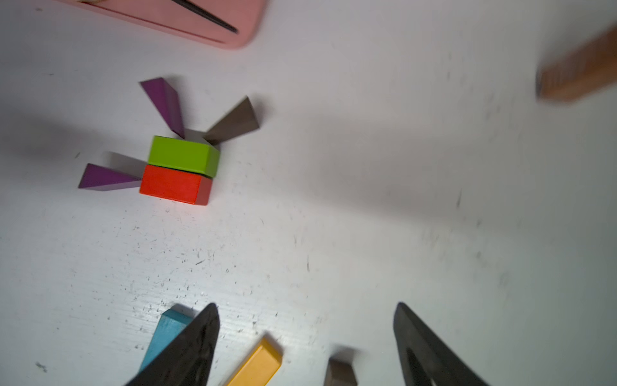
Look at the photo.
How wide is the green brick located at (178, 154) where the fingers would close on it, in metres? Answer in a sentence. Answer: The real-world width of the green brick located at (178, 154) is close to 0.029 m.
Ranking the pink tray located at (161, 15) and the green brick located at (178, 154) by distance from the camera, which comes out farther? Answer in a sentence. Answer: Comparing how far the pink tray located at (161, 15) and the green brick located at (178, 154) are from the camera, the farther is the pink tray.
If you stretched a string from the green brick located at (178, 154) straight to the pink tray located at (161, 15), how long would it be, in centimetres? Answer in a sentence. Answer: The Euclidean distance from the green brick located at (178, 154) to the pink tray located at (161, 15) measures 18.3 cm.
